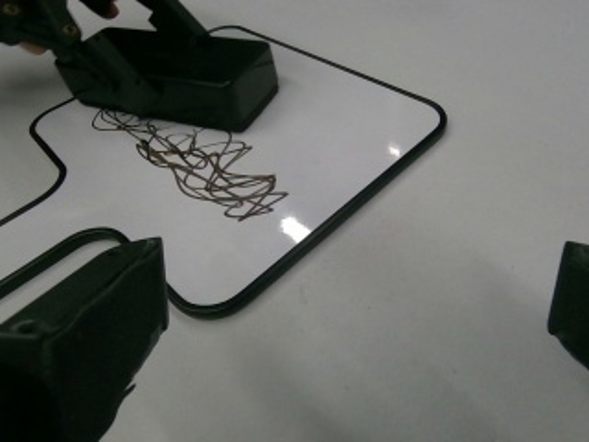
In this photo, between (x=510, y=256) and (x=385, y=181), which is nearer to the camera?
(x=510, y=256)

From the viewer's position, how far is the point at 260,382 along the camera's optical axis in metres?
0.134

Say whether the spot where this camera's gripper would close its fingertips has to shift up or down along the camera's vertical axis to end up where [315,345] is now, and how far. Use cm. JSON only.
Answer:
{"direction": "down", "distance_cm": 3.7}

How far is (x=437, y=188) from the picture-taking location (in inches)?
6.95

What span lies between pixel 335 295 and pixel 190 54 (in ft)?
0.521

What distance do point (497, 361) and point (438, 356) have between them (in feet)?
0.061

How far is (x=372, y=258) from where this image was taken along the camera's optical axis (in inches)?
6.23

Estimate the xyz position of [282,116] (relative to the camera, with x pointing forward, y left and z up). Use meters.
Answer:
(0.221, 0.006, 0.057)

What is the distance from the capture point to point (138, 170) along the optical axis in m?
0.209

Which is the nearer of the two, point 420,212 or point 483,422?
point 483,422

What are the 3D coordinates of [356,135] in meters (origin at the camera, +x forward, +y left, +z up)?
(0.202, -0.032, 0.043)

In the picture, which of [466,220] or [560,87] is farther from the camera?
[560,87]

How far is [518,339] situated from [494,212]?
0.184 feet

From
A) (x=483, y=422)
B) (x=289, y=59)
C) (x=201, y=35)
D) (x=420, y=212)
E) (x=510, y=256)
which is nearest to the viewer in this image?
(x=483, y=422)

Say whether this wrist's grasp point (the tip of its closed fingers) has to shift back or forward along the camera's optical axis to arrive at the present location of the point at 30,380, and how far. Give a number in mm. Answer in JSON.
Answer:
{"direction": "back", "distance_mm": 54}

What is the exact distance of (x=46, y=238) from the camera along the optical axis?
0.188 meters

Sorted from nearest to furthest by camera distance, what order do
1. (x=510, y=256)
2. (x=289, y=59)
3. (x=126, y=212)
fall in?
(x=510, y=256)
(x=126, y=212)
(x=289, y=59)

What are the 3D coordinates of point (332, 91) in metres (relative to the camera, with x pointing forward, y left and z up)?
(0.231, -0.022, 0.075)

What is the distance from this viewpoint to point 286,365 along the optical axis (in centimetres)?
13.6

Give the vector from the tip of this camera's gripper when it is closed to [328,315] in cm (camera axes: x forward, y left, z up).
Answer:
(3.4, 0.2, -2.8)

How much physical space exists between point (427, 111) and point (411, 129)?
18mm

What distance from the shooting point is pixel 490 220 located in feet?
0.530

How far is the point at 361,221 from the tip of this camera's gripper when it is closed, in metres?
0.061

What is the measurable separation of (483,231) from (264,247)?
8.9cm

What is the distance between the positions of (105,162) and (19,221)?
0.160 ft

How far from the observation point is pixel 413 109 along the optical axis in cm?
21.0

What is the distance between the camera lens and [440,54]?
0.248 meters
